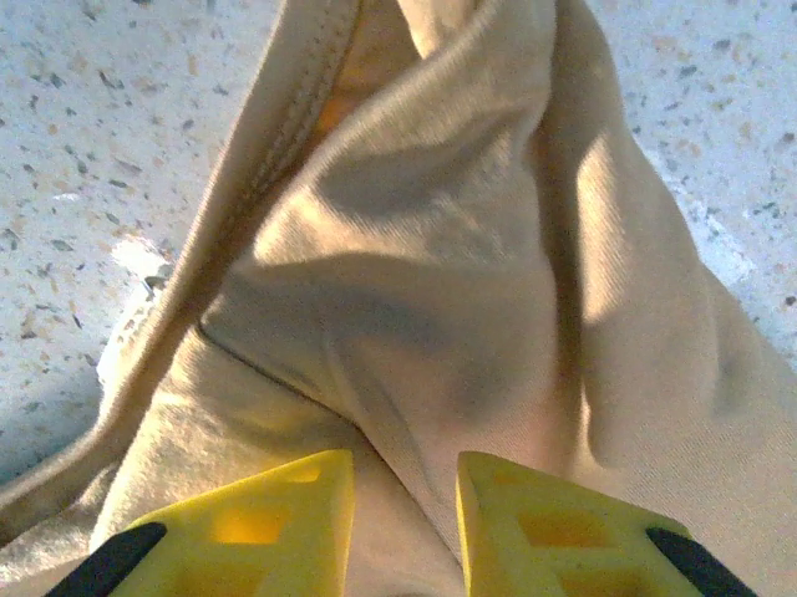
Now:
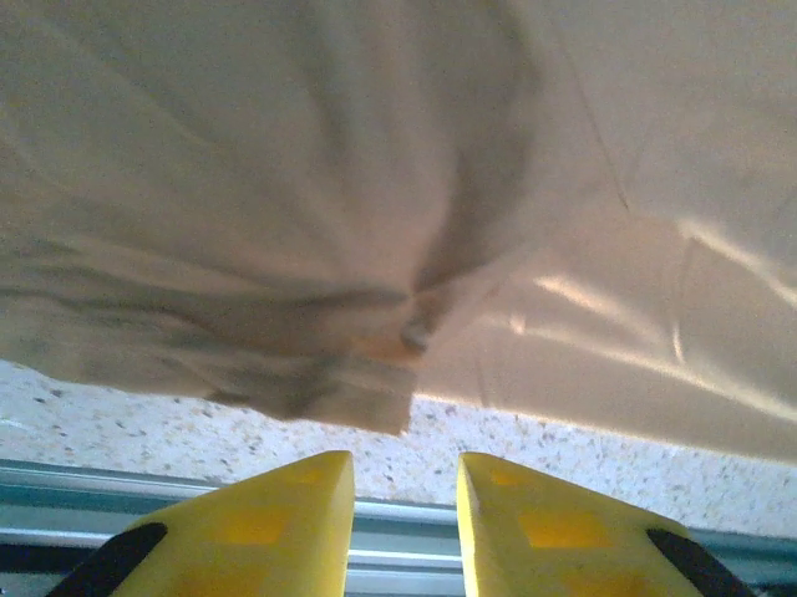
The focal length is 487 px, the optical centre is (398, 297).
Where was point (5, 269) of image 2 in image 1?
out of view
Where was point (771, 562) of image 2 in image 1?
out of view
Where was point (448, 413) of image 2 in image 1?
out of view
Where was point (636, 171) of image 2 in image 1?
out of view
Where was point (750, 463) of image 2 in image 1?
out of view
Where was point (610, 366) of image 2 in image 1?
out of view
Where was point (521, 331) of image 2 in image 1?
out of view
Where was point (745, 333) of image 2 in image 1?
out of view
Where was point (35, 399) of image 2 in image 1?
out of view
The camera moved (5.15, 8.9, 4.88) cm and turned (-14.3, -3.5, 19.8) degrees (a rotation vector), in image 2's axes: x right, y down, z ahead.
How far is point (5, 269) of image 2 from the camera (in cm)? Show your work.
Match in image 1: out of view, so can't triangulate
Depth by eye ≈ 12.2 cm
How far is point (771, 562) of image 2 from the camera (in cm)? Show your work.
Match in image 1: out of view, so can't triangulate
Depth by eye ≈ 30.8 cm
